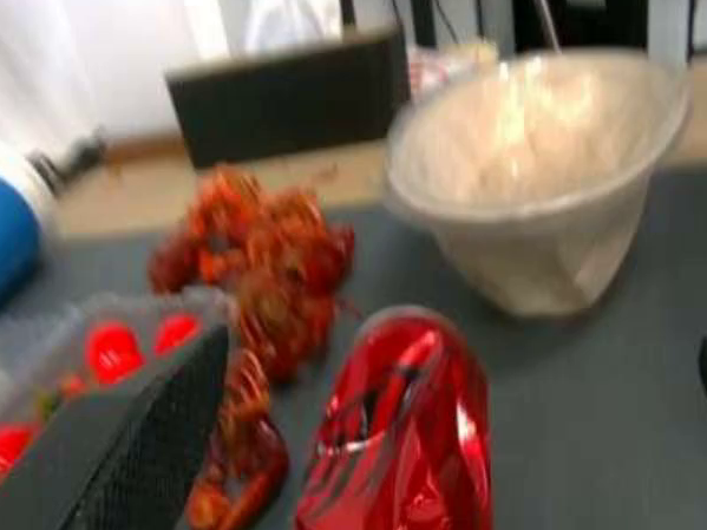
Q1. What distance separates point x=124, y=472 from the camera in cm?
A1. 8.6

Q2. Find the distance between point x=305, y=384 and the camera. Report lengths in cm.
A2. 29.9

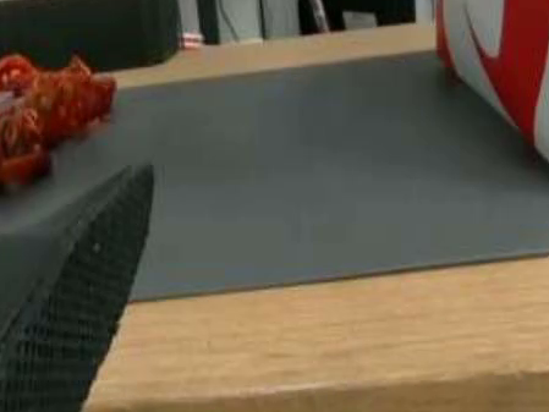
Q3. What distance separates point x=483, y=234 from the camera in cm?
A3. 24.3

Q4. Find the distance between point x=70, y=1 and the camera. Report lengths in cm.
A4. 74.6

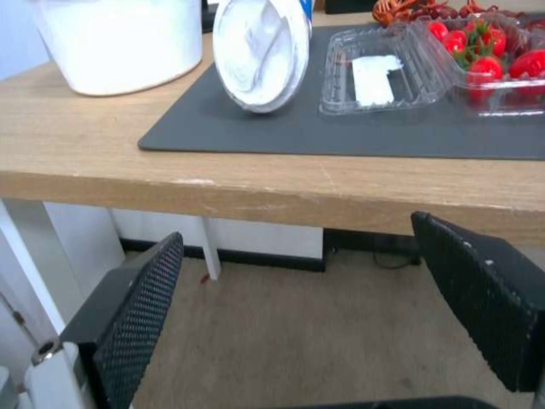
Q5. What distance separates point x=449, y=382 from the camera in cm?
A5. 83.2

Q6. Find the distance between point x=174, y=154 and the camera. Report lengths in cm.
A6. 23.4

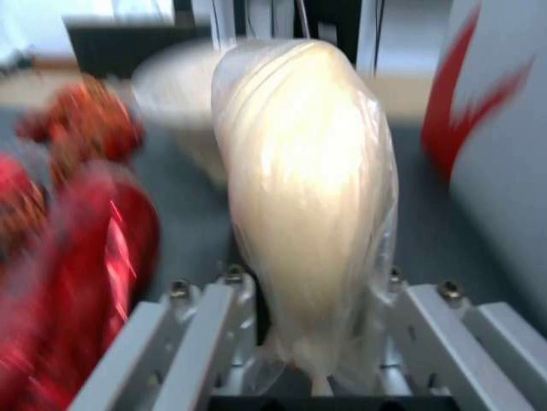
Q7. What distance separates point x=58, y=255 from the camera in cm?
A7. 12.3

Q8. Find the distance between point x=381, y=28 and the camera. Report lengths in cm.
A8. 227.2

